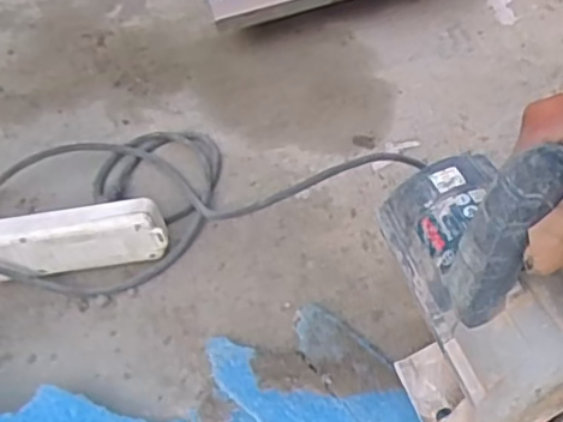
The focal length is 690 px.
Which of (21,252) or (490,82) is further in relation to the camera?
(490,82)

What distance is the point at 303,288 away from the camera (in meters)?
0.603

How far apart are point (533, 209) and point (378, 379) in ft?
0.765

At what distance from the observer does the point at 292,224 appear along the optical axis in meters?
0.647

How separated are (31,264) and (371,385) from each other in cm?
31.5

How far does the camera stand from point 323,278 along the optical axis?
1.983 ft

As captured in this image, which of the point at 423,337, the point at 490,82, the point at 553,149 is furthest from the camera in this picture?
the point at 490,82

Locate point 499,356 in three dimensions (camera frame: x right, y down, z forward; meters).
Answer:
(0.120, 0.080, 0.362)

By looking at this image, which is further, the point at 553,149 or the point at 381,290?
the point at 381,290

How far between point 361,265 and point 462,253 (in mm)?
235

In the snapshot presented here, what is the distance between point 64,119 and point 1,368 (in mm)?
281

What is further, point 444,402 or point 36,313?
point 36,313

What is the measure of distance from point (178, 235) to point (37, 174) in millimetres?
160

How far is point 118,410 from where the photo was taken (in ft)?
1.850

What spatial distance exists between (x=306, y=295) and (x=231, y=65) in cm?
30.8

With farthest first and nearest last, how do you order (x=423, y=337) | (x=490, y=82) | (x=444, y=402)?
(x=490, y=82) → (x=423, y=337) → (x=444, y=402)

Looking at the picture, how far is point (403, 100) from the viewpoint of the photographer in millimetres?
709

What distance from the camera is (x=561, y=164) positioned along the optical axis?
0.326 metres

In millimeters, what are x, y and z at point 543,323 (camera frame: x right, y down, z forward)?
(140, 60, 351)

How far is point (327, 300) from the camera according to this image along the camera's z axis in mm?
591

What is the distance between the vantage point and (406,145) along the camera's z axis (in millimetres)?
675

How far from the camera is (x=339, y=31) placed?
2.594 feet

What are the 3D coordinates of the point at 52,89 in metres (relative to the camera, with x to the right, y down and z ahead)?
(-0.238, -0.128, 0.814)
